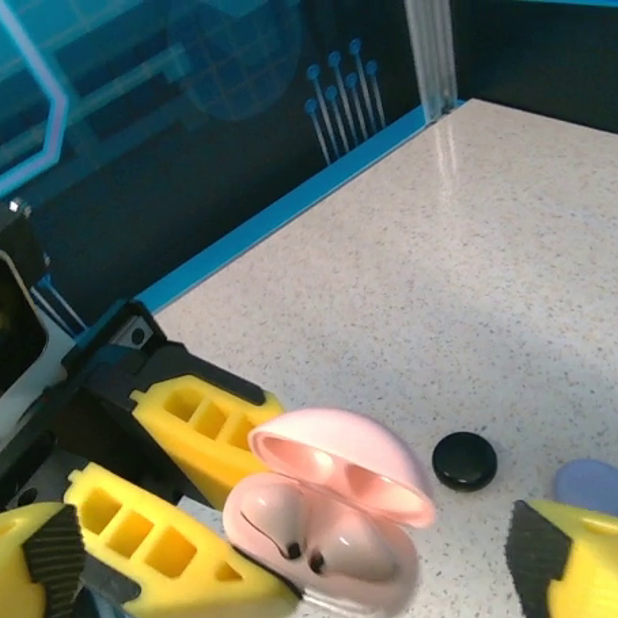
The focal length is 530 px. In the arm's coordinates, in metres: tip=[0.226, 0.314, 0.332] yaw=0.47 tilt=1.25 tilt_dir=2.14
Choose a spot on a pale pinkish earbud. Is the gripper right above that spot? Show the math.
Pale pinkish earbud: pixel (276, 512)
Going straight down, the gripper lands at: (340, 593)
Offset right in the image ≈ -0.012 m
Offset up in the image ≈ 0.017 m
Image right, in the arm's axes = (cos(yaw), sin(yaw)) = (cos(0.47), sin(0.47)) = (0.892, 0.453)
Image up, in the arm's axes = (-sin(yaw), cos(yaw)) = (-0.453, 0.892)
Move = offset right × image right + offset up × image up = -0.012 × (0.892, 0.453) + 0.017 × (-0.453, 0.892) = (-0.018, 0.010) m
New position = tip + move = (0.226, 0.314) + (-0.018, 0.010) = (0.208, 0.324) m
Distance to move = √((-0.018)² + 0.010²) = 0.021 m
Lined up (within 0.02 m)? 0.021 ≥ 0.02, so no
